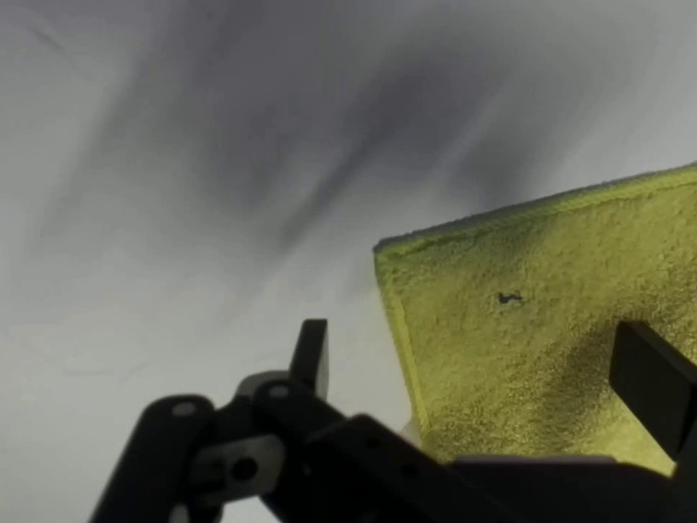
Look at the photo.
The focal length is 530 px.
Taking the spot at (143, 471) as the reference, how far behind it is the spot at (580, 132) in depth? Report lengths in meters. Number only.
0.080
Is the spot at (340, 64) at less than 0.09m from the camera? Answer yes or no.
no
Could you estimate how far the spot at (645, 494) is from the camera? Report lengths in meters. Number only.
0.085
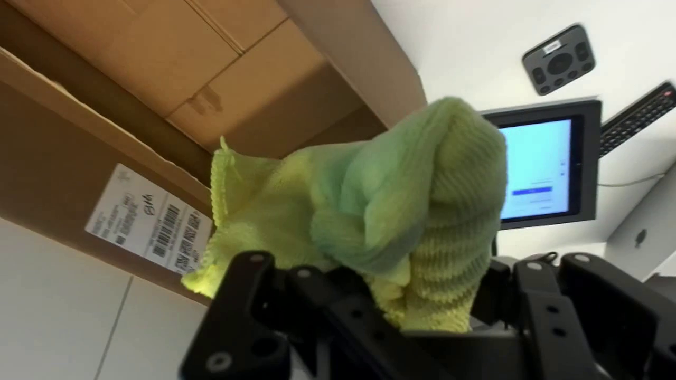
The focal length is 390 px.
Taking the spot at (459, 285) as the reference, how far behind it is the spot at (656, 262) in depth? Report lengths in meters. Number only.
0.504
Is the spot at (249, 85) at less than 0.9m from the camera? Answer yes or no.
yes
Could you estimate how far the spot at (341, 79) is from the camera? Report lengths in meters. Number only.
0.585
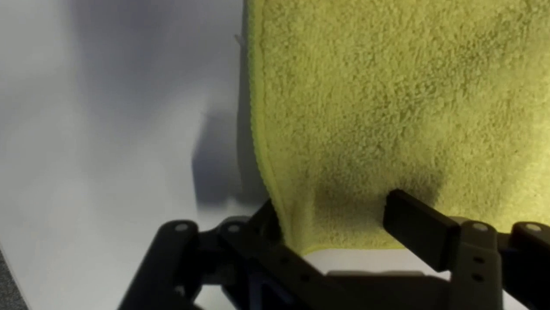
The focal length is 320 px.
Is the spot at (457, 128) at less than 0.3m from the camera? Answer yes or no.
yes
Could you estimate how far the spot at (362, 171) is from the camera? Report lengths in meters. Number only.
0.138
